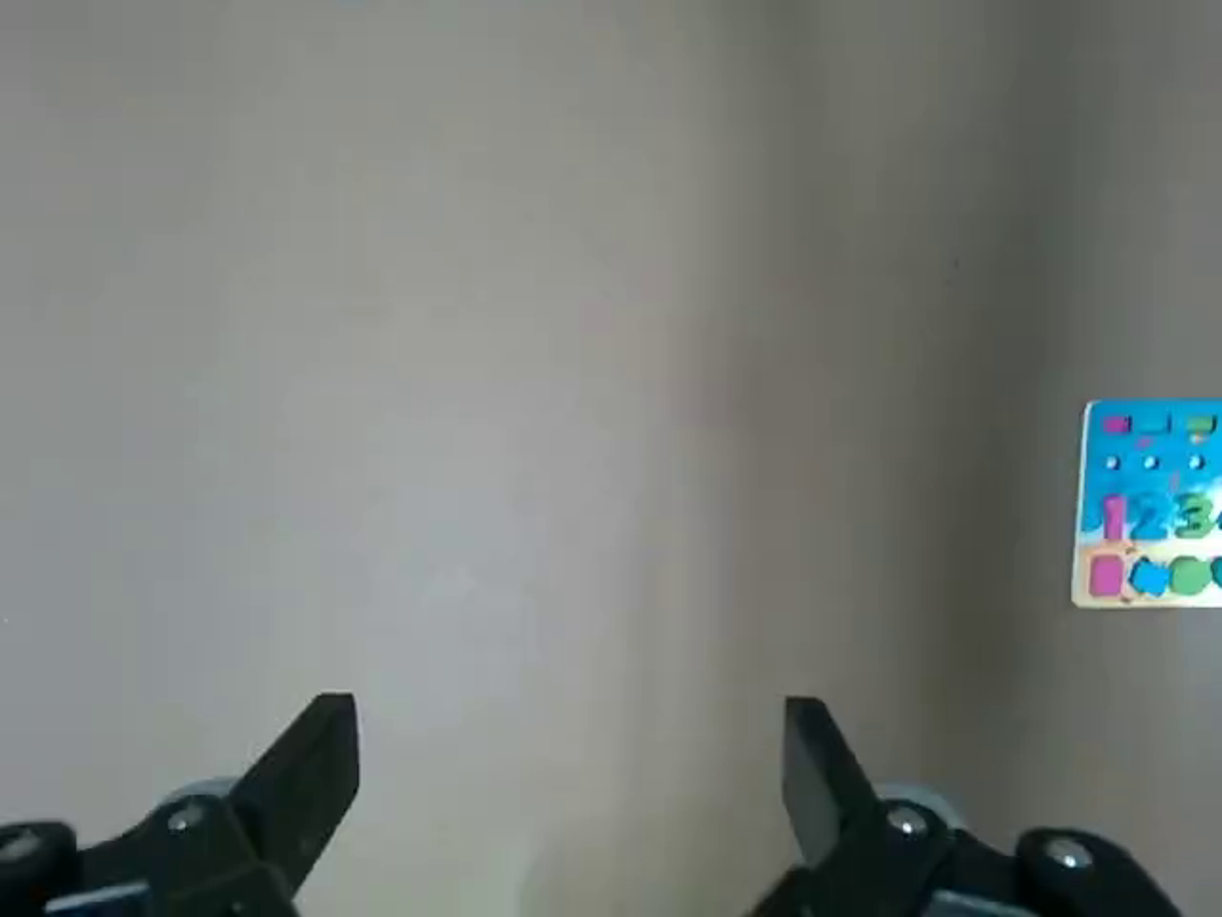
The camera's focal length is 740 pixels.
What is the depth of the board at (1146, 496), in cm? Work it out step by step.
Actual span ~ 17.8 cm
Opposite edges: (1146, 400), (1146, 606)
Apparent span = 606 - 400 = 206 px
Depth = focal length * actual span / apparent span = 740 * 17.8 / 206 = 63.9 cm
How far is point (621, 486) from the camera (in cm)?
62.6
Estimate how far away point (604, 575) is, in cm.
63.6
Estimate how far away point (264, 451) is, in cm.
62.4
